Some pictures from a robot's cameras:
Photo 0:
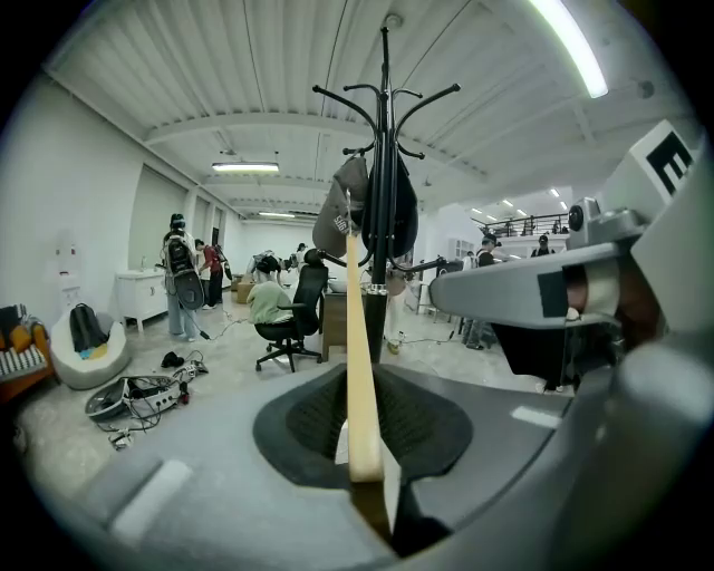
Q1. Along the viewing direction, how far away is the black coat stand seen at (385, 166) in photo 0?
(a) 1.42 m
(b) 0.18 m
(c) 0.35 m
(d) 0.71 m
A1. (c) 0.35 m

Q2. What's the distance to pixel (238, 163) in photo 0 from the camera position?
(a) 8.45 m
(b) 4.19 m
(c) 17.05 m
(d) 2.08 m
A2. (d) 2.08 m

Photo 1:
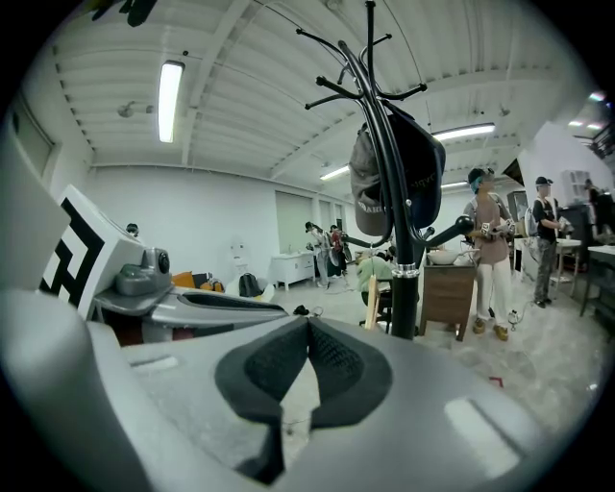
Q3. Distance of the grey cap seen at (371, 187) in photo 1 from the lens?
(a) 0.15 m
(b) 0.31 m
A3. (b) 0.31 m

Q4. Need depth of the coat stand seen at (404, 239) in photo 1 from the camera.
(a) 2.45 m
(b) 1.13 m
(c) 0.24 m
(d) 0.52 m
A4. (c) 0.24 m

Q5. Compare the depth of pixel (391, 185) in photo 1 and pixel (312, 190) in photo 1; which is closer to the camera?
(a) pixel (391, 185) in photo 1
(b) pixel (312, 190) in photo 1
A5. (a) pixel (391, 185) in photo 1

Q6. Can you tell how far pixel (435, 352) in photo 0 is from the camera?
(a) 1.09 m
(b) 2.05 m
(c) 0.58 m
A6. (b) 2.05 m

